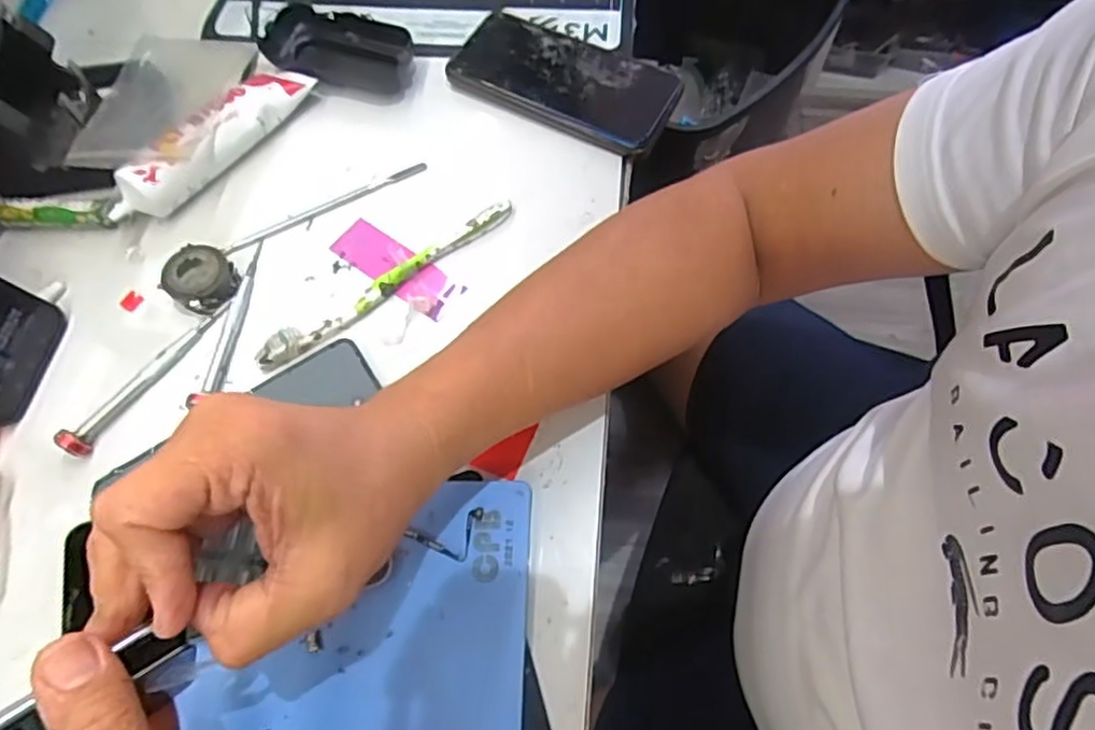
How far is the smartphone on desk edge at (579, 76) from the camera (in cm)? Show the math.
Opposite edges: (467, 40), (668, 123)
Actual size across the view ≈ 16.1 cm
Apparent size = √((668 − 467)² + (123 − 40)²) = 217 px
Focal length ≈ 660 px
Distance = focal length × actual size ÷ apparent size = 660 × 16.1 ÷ 217 = 49.0 cm
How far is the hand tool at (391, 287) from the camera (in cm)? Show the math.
Opposite edges: (259, 364), (511, 214)
Actual size across the view ≈ 18.8 cm
Apparent size = √((511 − 259)² + (364 − 214)²) = 293 px
Distance = focal length × actual size ÷ apparent size = 660 × 18.8 ÷ 293 = 42.3 cm
